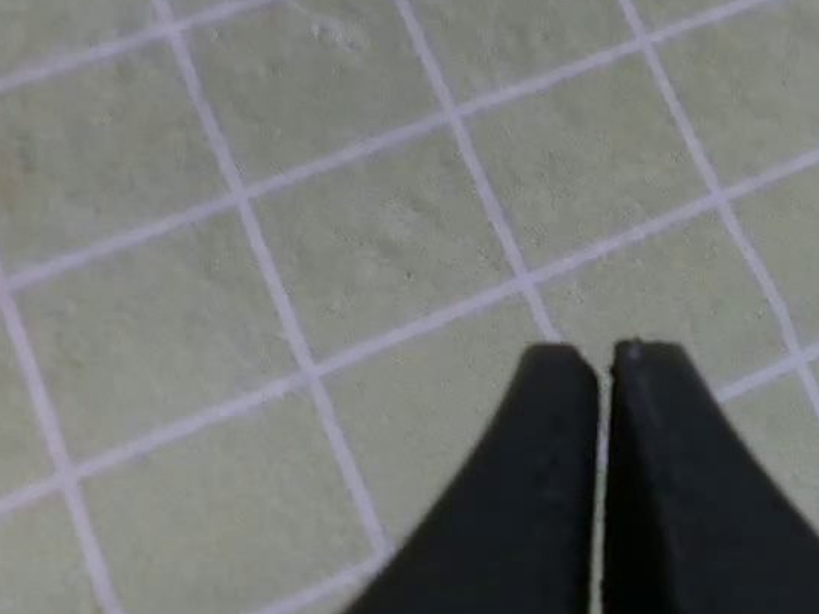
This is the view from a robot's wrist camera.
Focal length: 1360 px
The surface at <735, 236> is 0.0 cm above the bed.
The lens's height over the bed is 28.6 cm.
